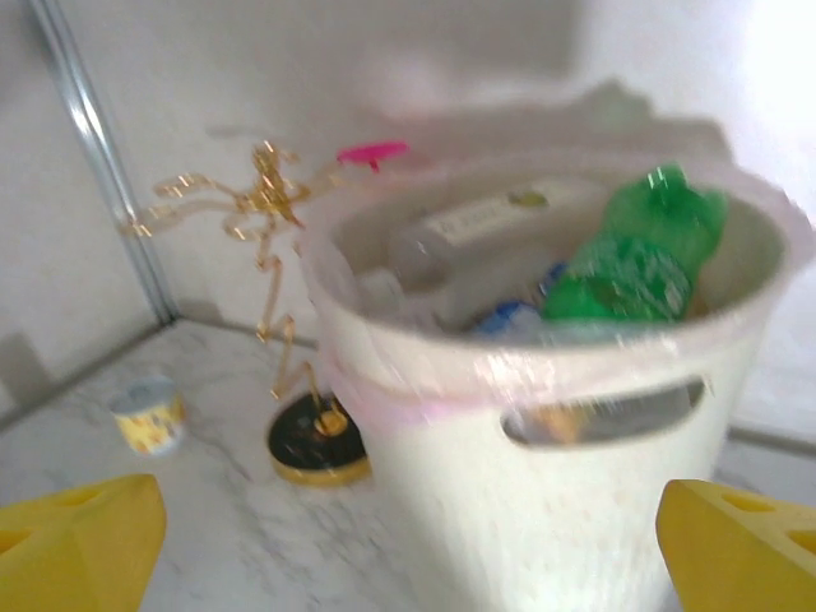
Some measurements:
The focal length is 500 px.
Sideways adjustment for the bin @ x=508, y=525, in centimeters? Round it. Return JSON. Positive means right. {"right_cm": 5}
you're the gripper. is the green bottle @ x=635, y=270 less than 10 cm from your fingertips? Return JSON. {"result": false}
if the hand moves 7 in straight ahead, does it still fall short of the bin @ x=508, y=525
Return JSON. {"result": false}
